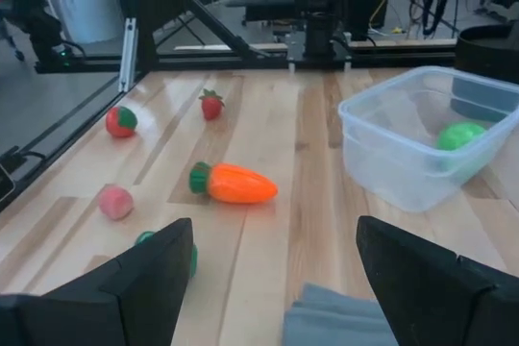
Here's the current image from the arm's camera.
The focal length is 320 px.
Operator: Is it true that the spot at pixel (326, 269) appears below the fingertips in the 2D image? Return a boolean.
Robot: True.
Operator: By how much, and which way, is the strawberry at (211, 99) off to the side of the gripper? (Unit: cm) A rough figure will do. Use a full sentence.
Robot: To line the gripper up with the strawberry at (211, 99), it needs to move 6 centimeters to the left.
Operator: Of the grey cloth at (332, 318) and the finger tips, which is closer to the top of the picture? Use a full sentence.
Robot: The finger tips are closer to the top edge than the grey cloth at (332, 318).
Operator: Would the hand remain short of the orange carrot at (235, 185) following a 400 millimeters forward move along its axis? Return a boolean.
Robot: false
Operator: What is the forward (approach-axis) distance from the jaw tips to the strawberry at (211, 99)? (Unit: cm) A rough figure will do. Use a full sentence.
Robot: To be level with the strawberry at (211, 99), the gripper must still advance 38 centimeters.
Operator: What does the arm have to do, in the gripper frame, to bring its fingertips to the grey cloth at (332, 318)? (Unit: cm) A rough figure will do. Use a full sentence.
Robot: In the end effector's own frame, reaching the grey cloth at (332, 318) takes a move of 5 centimeters to the right, 11 centimeters down and 7 centimeters forward.
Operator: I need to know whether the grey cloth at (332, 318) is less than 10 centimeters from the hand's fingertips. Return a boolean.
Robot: false
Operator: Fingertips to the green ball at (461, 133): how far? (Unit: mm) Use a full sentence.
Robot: The green ball at (461, 133) lies roughly 308 millimeters from the fingertips.
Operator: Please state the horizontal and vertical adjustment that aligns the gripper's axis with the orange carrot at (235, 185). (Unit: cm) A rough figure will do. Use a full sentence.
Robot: The alignment correction needed for the orange carrot at (235, 185) in the gripper's own frame is 2 centimeters to the left and 6 centimeters down.
